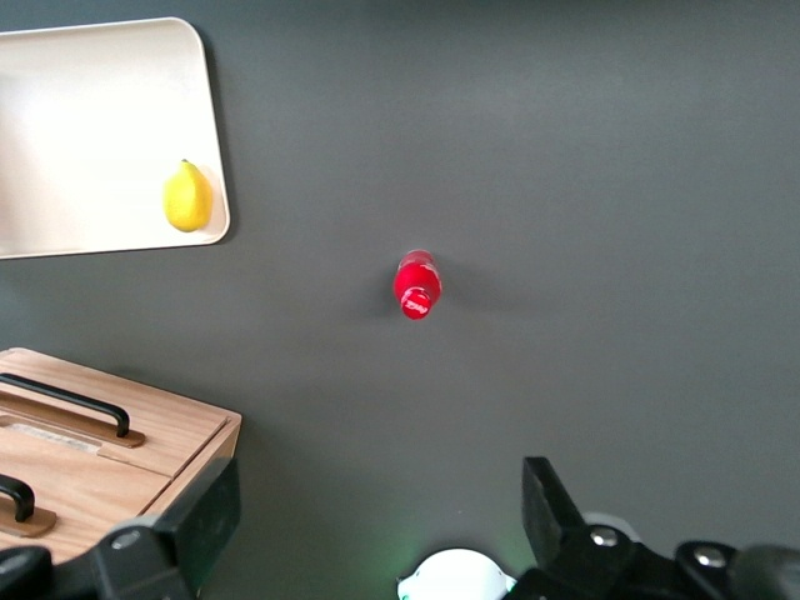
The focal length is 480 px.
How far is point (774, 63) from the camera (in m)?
0.55
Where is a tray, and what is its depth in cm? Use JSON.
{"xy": [106, 105], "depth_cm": 58.6}
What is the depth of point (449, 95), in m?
0.57
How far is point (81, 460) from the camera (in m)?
0.52
